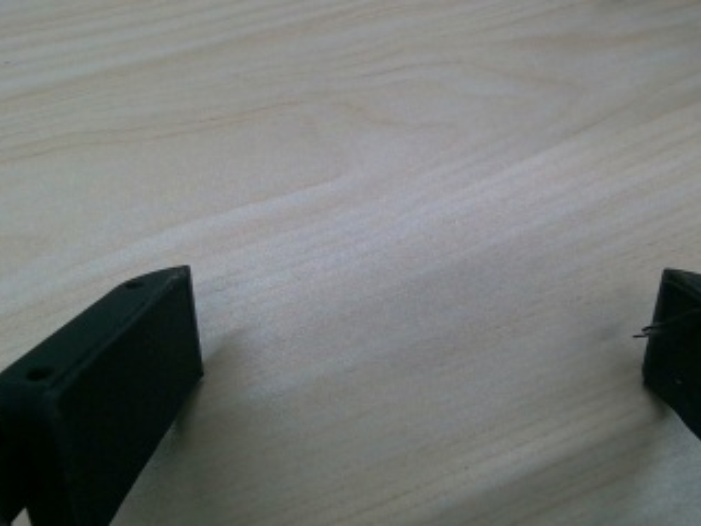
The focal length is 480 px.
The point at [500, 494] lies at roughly three inches from the camera.
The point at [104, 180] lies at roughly five inches from the camera.
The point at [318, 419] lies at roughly four inches from the camera.
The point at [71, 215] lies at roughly five inches from the camera.
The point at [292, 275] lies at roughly four inches from the camera.
